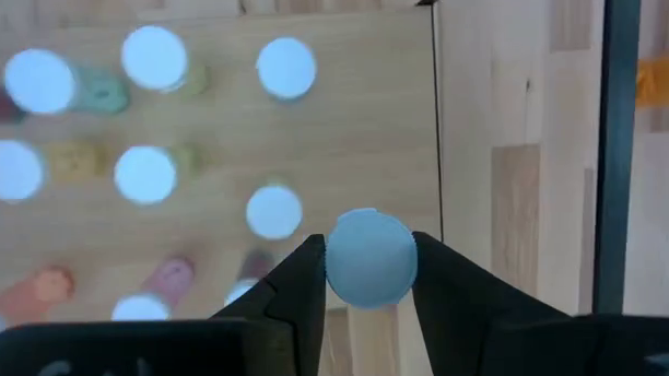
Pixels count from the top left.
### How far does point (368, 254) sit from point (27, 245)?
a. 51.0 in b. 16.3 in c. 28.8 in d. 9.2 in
d

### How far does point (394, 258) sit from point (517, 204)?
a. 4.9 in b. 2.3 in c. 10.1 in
c

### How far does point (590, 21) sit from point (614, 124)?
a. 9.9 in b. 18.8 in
a

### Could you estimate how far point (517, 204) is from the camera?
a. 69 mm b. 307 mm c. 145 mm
b

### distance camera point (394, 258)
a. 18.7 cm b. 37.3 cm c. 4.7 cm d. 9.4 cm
d

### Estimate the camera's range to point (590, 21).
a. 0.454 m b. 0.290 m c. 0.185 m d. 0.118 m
b

